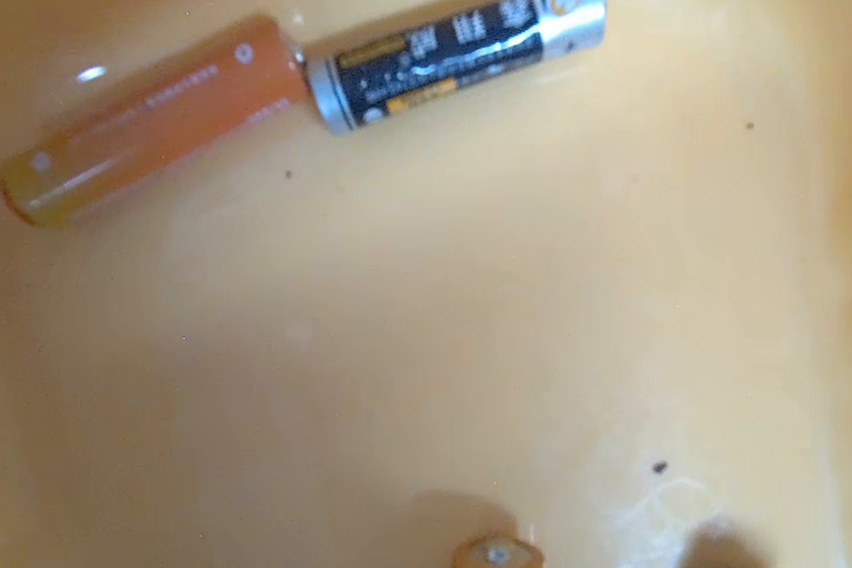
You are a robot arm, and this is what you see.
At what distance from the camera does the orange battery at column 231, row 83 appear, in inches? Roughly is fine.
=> 3 inches
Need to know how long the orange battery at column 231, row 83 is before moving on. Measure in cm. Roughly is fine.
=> 4 centimeters
